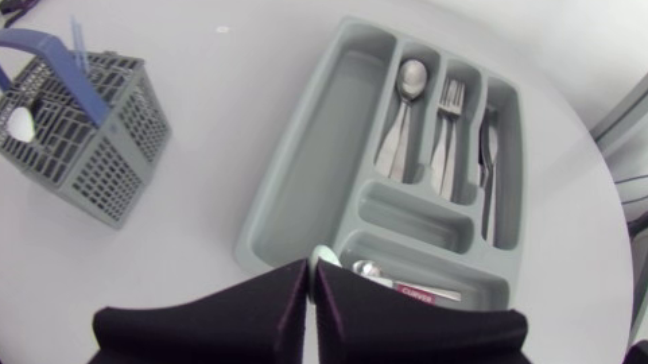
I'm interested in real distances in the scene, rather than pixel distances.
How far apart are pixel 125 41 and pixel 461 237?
1.962 feet

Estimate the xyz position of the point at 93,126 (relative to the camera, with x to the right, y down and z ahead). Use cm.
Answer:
(-19.2, -4.8, 20.0)

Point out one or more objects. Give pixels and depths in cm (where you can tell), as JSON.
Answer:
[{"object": "grey mesh cutlery basket", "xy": [85, 161]}, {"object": "steel fork", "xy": [446, 120], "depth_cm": 38.9}, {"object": "steel spoon", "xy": [406, 92], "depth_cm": 39.3}, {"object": "pale utensil", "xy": [325, 254]}, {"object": "grey plastic drawer organizer", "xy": [301, 161], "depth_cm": 34.4}, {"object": "white table", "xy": [206, 92], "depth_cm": 37.9}]

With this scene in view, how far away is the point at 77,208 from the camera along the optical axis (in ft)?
0.935

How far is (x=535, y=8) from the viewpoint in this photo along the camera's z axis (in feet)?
1.574

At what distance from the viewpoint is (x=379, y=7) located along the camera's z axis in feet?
1.700

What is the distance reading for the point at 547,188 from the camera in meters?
0.377

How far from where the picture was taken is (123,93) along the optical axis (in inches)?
8.83

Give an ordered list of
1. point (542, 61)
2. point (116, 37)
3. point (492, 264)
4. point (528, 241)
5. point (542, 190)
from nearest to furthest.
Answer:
point (492, 264) → point (528, 241) → point (542, 190) → point (116, 37) → point (542, 61)

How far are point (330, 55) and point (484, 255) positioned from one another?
28.7cm

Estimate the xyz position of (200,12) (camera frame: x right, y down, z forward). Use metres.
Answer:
(-0.223, -0.309, 0.464)

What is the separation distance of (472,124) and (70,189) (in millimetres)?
450

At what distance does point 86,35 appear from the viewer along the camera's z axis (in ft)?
1.407

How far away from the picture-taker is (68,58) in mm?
148

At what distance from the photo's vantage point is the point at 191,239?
29.2 cm

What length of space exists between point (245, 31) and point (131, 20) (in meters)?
0.256

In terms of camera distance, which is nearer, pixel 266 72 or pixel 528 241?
pixel 528 241

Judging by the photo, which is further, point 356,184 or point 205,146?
point 205,146
